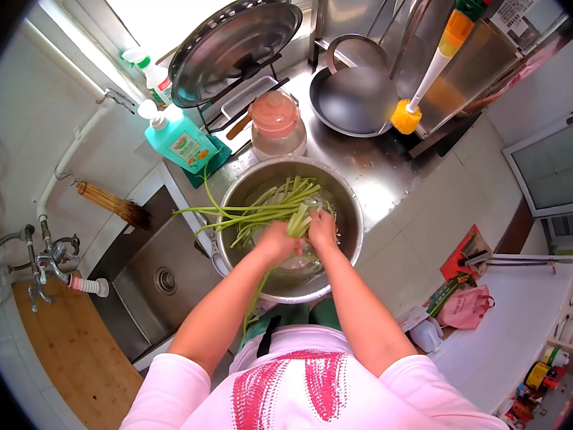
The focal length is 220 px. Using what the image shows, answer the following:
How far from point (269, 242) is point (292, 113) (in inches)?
9.24

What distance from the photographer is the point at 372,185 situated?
520 millimetres

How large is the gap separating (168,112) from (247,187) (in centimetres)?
26.6

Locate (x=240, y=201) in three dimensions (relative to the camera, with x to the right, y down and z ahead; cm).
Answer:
(-11.4, -3.2, 53.6)

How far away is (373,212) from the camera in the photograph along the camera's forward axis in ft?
1.688

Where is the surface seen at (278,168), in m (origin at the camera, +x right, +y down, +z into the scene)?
(-0.020, -0.111, 0.521)

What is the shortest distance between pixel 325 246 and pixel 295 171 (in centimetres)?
19.6

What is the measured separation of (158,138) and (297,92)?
42.5 centimetres

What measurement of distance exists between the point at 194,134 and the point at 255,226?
0.814 ft

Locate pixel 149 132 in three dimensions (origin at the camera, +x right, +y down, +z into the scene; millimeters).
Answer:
(-270, -160, 348)

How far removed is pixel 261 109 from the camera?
37.3 centimetres

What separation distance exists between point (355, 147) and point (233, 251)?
1.316 ft

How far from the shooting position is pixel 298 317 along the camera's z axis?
0.588m

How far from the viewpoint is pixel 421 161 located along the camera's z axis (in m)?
0.520

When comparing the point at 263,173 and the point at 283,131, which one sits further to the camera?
the point at 263,173

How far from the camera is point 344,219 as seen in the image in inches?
18.66

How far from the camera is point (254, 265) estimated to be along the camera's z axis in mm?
335

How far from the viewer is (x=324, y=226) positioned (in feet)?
1.398

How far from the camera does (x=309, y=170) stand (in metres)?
0.500

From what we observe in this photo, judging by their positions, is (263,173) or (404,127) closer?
(404,127)

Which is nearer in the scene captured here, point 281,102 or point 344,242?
point 281,102
